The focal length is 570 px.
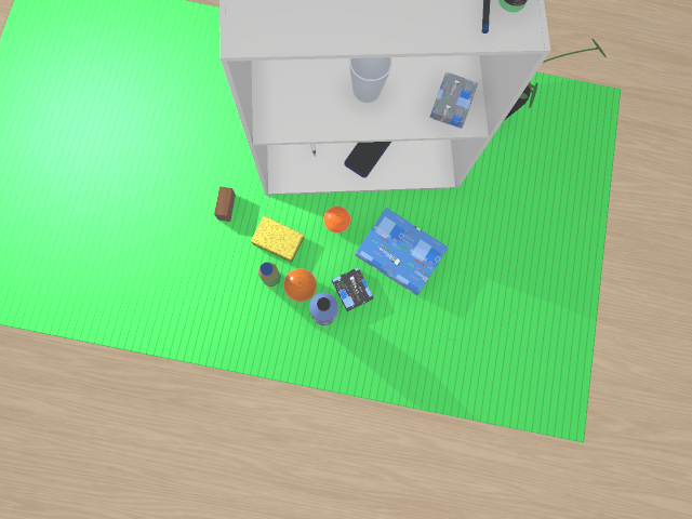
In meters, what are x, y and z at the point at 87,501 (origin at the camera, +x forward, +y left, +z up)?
(2.122, 0.952, -0.889)

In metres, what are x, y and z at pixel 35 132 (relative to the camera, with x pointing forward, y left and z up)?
(1.492, 0.802, 0.328)

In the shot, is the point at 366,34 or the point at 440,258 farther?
the point at 440,258

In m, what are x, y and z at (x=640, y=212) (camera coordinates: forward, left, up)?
(2.428, -1.256, 0.200)

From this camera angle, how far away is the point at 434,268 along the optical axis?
1404 millimetres

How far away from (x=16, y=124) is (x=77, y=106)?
15.8 cm

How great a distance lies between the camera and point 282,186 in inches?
58.02

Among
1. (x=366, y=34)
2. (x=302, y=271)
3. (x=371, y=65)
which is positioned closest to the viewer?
(x=366, y=34)

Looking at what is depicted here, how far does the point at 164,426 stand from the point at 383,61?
165.8 centimetres

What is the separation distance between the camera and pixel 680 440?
7.332 feet

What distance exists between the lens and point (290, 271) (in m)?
1.390

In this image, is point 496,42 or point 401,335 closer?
point 496,42

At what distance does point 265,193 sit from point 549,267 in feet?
2.461

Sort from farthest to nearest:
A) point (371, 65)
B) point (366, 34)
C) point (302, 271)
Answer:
point (302, 271), point (371, 65), point (366, 34)

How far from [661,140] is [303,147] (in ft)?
5.961

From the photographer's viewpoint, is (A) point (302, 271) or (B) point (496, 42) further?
(A) point (302, 271)

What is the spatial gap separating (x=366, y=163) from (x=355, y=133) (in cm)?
31.4

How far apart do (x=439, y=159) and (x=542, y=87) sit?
0.366 meters

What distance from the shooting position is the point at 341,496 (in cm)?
215.2

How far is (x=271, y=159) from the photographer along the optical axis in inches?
58.59

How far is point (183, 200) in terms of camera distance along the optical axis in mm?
1467

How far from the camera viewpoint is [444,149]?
4.953 ft

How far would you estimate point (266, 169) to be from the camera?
1.445 metres
